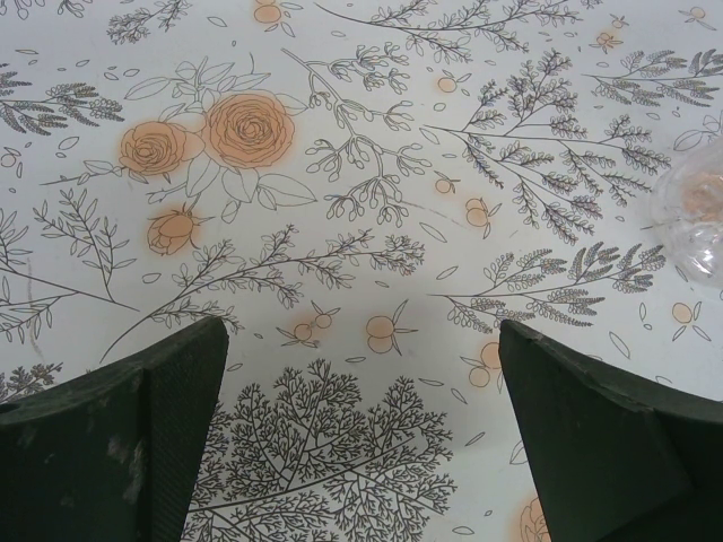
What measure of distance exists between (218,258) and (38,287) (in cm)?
6.8

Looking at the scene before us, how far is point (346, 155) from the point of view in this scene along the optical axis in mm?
197

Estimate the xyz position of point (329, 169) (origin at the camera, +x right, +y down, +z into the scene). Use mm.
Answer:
(-12, -45, 195)

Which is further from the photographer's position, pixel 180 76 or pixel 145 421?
pixel 180 76

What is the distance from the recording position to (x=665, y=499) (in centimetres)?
6.5

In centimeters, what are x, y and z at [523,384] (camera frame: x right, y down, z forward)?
(4.7, 3.2, 12.4)

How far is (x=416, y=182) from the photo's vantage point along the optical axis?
0.20m

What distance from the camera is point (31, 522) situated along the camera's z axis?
0.07 metres

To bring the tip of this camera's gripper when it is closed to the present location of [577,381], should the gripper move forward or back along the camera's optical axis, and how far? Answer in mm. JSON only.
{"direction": "back", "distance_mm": 58}

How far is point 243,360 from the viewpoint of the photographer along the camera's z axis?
0.17 m

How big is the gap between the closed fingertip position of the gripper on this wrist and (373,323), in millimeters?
29

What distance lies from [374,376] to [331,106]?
0.12m

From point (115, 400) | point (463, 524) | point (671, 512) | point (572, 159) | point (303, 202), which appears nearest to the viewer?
point (671, 512)

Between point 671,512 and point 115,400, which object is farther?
point 115,400

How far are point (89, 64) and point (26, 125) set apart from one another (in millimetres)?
39

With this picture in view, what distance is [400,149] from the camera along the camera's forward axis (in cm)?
20.1

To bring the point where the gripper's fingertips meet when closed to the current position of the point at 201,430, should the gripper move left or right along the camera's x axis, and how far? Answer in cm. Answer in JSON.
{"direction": "left", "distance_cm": 4.7}

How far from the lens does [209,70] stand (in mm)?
202

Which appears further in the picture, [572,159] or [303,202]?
[572,159]

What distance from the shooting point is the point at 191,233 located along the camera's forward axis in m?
0.18

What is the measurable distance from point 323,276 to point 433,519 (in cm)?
10.0

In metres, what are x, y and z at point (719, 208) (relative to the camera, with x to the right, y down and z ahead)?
(0.174, -0.031, 0.211)

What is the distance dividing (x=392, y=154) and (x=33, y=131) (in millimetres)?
154

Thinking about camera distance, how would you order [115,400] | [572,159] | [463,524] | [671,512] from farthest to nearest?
[572,159]
[463,524]
[115,400]
[671,512]

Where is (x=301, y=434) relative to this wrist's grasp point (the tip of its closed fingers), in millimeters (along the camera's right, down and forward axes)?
(-22, 41, 14)

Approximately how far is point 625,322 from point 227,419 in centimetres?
16.8

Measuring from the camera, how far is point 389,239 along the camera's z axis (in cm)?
18.8
